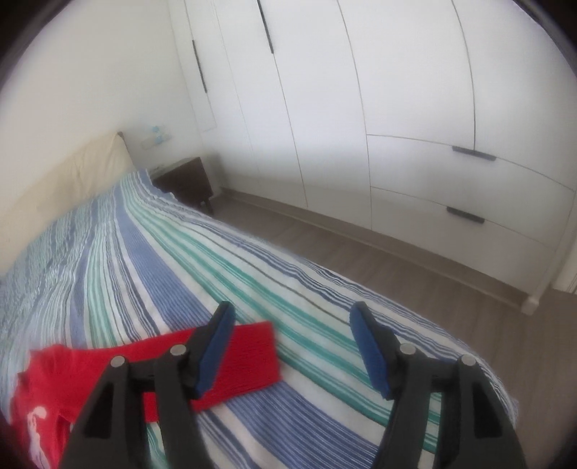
**If I'm looking through this camera, how far away is the spot at pixel (x=255, y=174)? Round it.**
It's 136 centimetres away.

**If I'm looking through this camera, how far away is the nightstand near (x=186, y=180)? Round it.**
It's 136 centimetres away.

**If I'm looking through this camera, how far away is the spot at pixel (x=351, y=372)? Round it.**
It's 15 centimetres away.

**If I'm looking through this camera, how far away is the spot at pixel (x=320, y=382)? Round it.**
It's 15 centimetres away.

**If I'm looking through this camera, how far away is the spot at pixel (x=121, y=219)? Round it.**
It's 65 centimetres away.

**If I'm looking through this camera, how far away is the spot at pixel (x=240, y=402)? Round it.**
It's 15 centimetres away.

